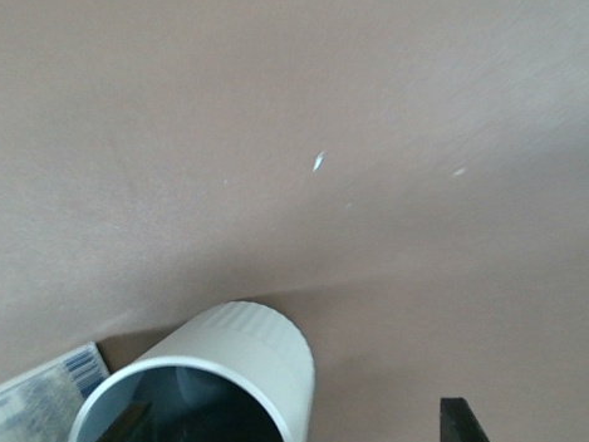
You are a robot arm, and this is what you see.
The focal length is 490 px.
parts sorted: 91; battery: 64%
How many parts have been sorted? 91 parts
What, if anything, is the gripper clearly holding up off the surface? nothing
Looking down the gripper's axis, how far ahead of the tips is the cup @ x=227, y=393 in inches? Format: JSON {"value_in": 3.4}
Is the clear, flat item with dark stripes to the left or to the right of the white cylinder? left
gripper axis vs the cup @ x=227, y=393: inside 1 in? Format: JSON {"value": false}
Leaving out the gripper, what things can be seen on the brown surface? a white hollow cylinder, a clear flat item with dark stripes, small white specks
